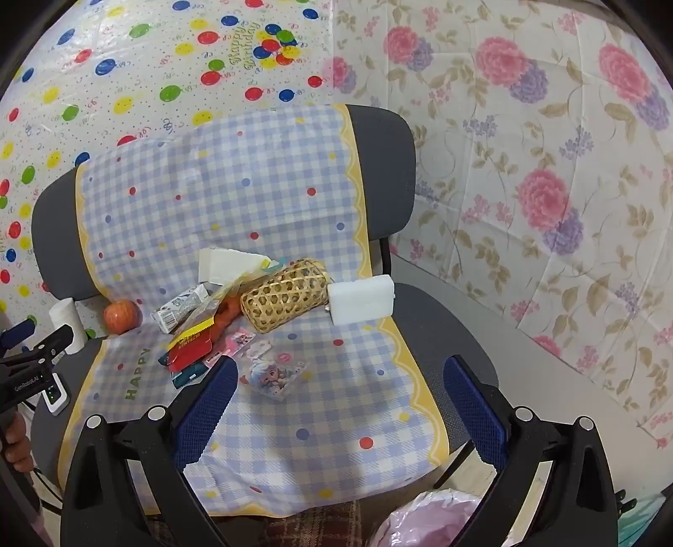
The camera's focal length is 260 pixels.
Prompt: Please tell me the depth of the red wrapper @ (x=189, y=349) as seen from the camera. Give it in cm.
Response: That's 29.9 centimeters.

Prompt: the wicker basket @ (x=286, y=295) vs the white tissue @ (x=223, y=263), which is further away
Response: Looks like the white tissue.

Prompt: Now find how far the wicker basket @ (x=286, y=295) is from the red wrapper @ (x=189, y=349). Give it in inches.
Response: I get 6.5 inches.

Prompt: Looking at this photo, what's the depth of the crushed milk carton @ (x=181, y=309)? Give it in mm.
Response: 369 millimeters from the camera.

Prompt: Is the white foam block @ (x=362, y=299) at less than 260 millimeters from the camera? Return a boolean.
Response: False

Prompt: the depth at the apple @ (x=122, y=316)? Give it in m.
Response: About 0.382 meters from the camera.

